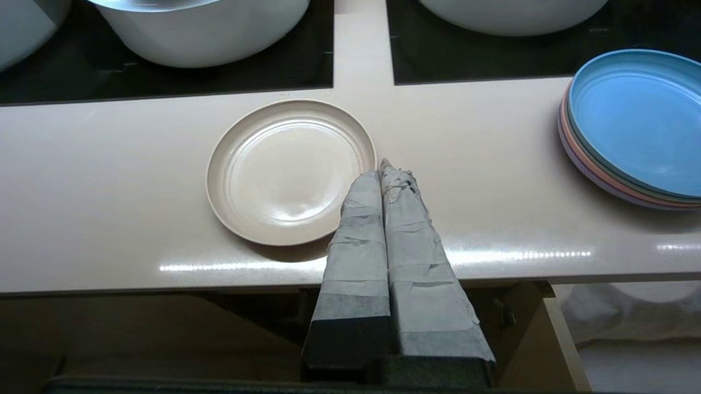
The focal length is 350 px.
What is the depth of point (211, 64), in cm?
49.9
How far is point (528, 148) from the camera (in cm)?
42.1
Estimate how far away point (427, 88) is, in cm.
47.3
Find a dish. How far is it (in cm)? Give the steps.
Location: (290, 171)
Edge pixels: (243, 238), (329, 104)
Span in the image = sqrt((329 - 243)**2 + (238 - 104)**2) = 159 px
True span ~ 19.4 cm
Depth = focal length * true span / span in the image = 350 * 19.4 / 159 = 42.7 cm
